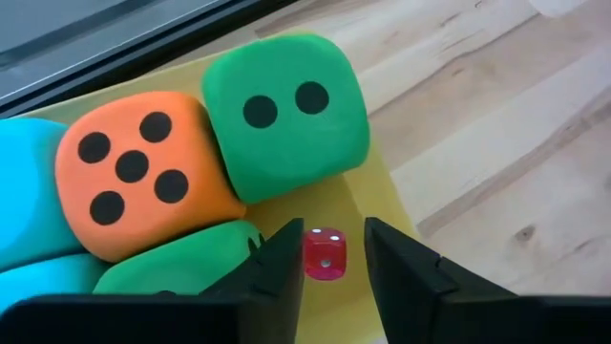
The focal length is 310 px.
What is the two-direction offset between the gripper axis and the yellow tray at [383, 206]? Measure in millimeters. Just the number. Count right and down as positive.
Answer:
47, 48
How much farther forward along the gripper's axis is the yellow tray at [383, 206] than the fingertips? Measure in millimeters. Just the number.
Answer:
117
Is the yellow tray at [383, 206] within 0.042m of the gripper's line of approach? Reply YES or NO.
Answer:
NO
